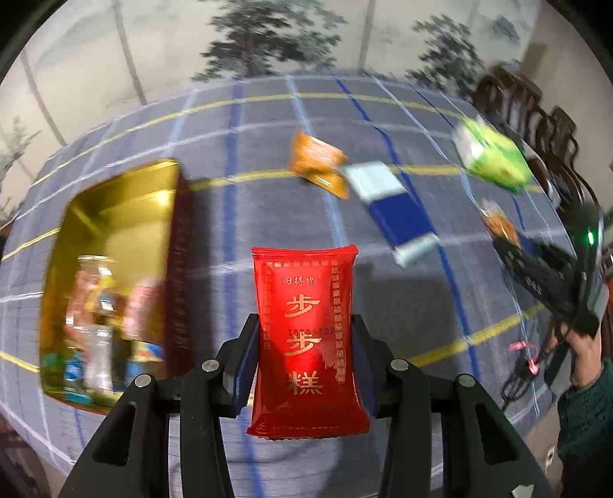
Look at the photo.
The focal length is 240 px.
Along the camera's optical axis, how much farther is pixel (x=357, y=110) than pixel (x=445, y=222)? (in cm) 10.0
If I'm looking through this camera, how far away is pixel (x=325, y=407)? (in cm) 9.5
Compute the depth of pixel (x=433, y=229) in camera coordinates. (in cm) 23.0
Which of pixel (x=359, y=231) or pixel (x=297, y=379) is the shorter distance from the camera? pixel (x=297, y=379)
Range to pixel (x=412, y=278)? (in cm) 20.4
